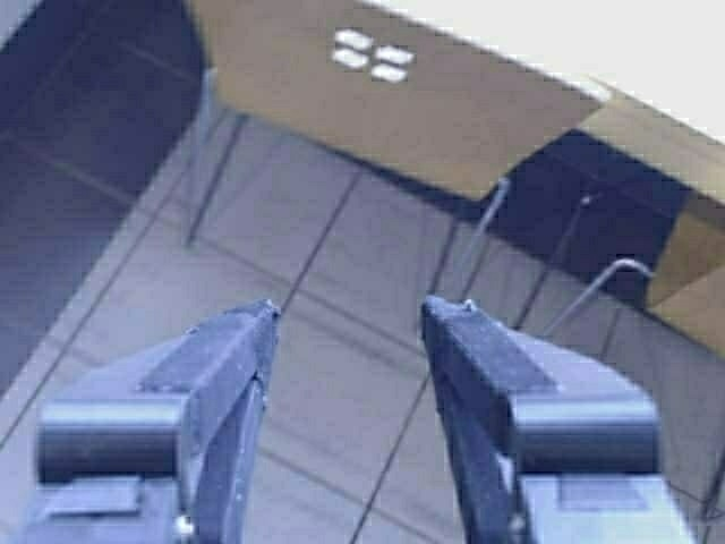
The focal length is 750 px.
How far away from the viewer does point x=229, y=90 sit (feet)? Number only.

2.7

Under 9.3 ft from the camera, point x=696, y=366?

yep

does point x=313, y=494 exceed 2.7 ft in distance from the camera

yep

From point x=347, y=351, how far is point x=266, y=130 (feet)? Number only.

1.5

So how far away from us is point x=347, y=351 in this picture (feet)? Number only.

4.3

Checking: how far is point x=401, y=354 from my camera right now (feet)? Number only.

4.3

